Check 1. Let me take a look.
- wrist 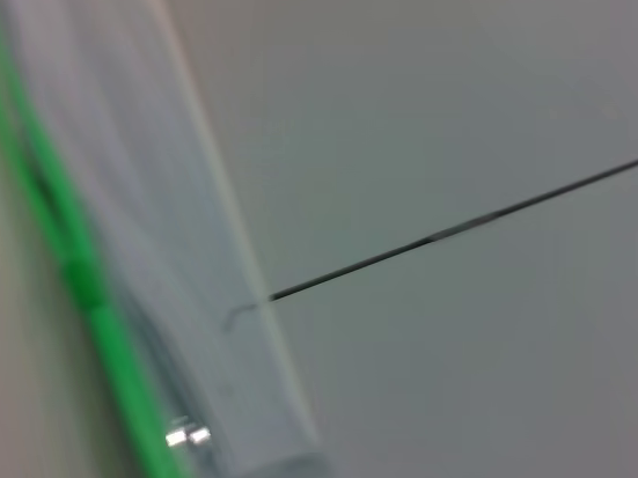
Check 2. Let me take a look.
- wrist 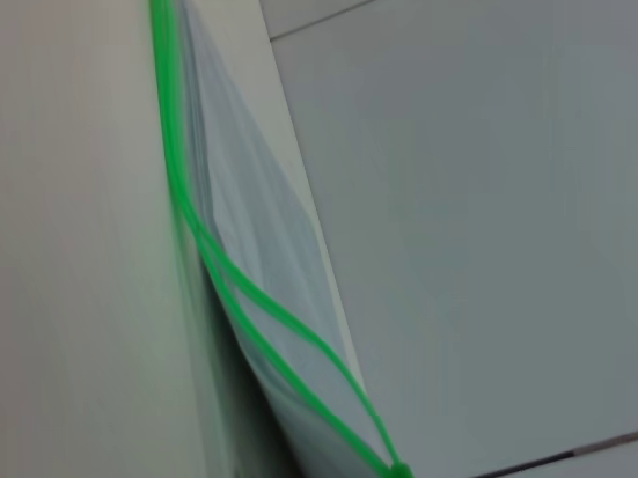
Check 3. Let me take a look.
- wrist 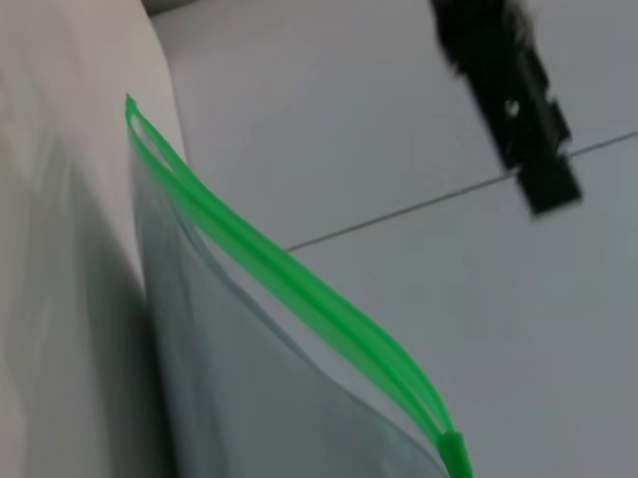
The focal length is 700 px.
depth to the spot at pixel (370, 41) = 754 millimeters.
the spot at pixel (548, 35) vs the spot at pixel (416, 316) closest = The spot at pixel (416, 316).
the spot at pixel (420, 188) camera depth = 612 millimeters.
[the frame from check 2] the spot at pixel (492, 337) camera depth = 456 millimeters.
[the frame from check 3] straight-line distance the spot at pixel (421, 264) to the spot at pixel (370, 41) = 307 millimeters.
